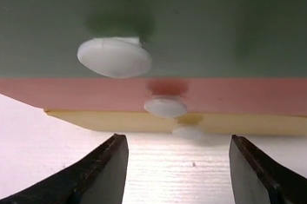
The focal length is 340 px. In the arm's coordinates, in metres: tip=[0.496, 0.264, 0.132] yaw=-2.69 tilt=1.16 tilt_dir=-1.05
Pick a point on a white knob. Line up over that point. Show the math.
White knob: pixel (114, 56)
Going straight down, the gripper lands at: (206, 170)
Gap right in the picture: about -0.006 m
Gap up in the picture: about 0.014 m
Picture right, in the arm's axes = (cos(yaw), sin(yaw)) = (cos(-2.69), sin(-2.69)) = (-0.900, -0.436)
Picture up, in the arm's axes = (-sin(yaw), cos(yaw)) = (0.436, -0.900)
Move = gap right * picture right + gap up * picture up = -0.006 * (-0.900, -0.436) + 0.014 * (0.436, -0.900) = (0.012, -0.010) m
Target = tip + move = (0.496, 0.264) + (0.012, -0.010) = (0.508, 0.254) m
Length of the move = sqrt(0.012^2 + (-0.010)^2) = 0.016 m
Already lined up (within 0.02 m)? 0.016 < 0.02, so yes
